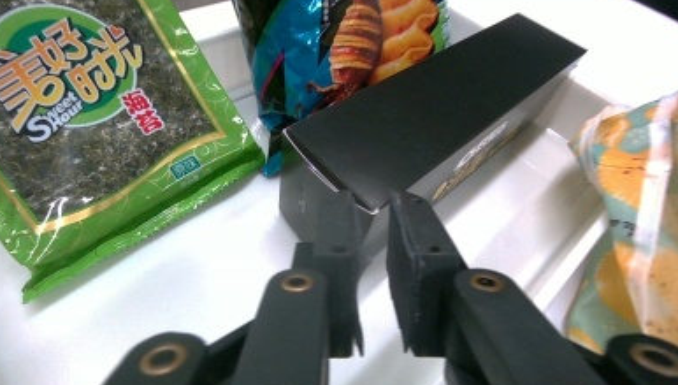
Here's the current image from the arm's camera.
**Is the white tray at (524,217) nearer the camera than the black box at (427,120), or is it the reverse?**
the black box

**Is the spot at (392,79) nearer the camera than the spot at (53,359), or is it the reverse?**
the spot at (53,359)

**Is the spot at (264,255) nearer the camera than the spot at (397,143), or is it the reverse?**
the spot at (397,143)

